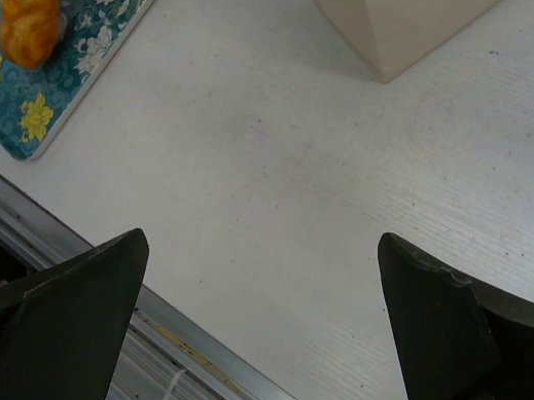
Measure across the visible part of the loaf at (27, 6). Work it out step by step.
True size ≈ 6.3 cm
Opposite edges: (0, 6), (59, 6)
Apparent size = 59 − 0 = 59 px
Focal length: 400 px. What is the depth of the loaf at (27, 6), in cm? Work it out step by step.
Depth = focal length × true size ÷ apparent size = 400 × 6.3 ÷ 59 = 42.7 cm
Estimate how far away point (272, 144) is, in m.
0.390
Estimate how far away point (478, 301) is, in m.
0.084
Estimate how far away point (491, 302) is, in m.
0.083
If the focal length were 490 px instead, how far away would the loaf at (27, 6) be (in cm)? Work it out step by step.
Depth = focal length × true size ÷ apparent size = 490 × 6.3 ÷ 59 = 52.3 cm
